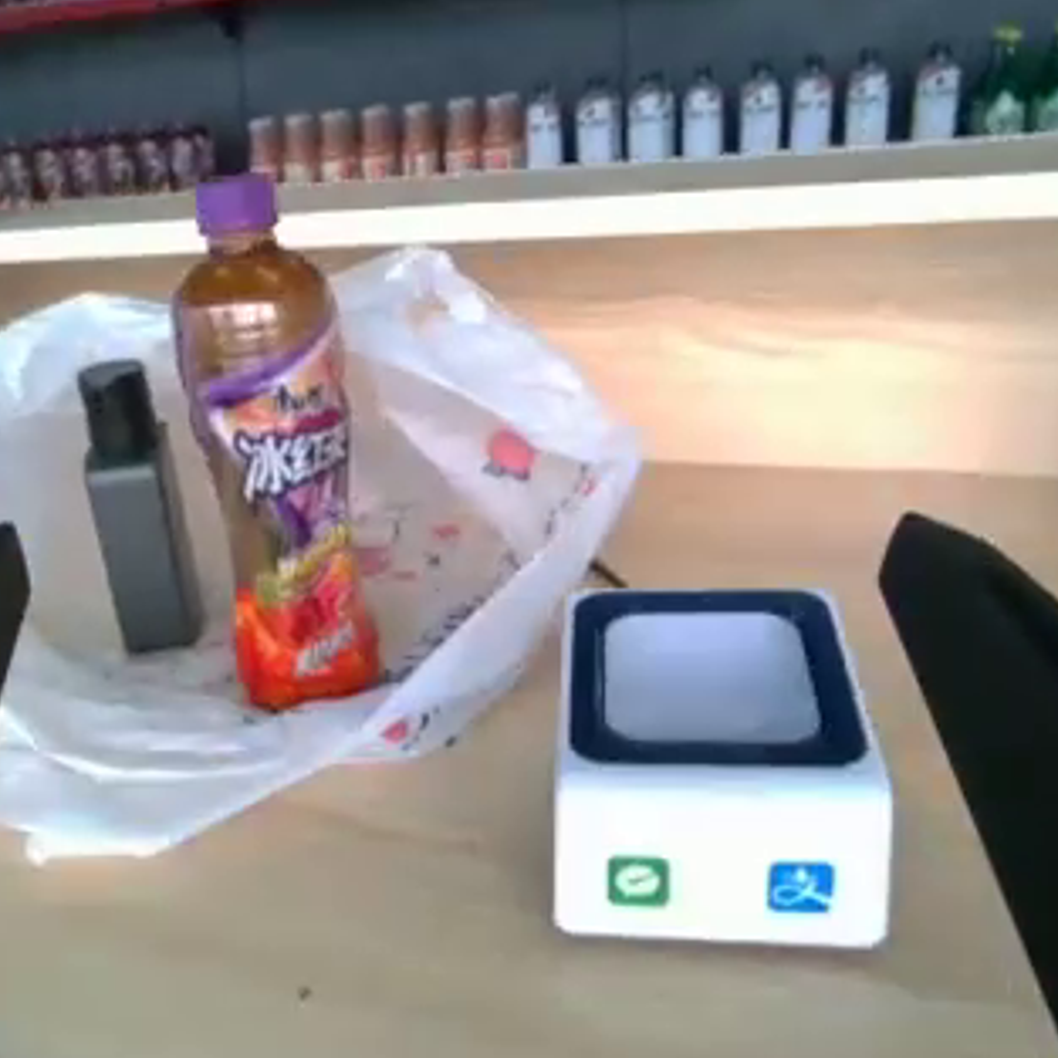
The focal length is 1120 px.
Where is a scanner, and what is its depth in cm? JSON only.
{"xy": [718, 799], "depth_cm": 32.9}
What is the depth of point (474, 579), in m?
0.582
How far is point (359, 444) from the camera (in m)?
0.659
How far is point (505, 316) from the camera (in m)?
0.537
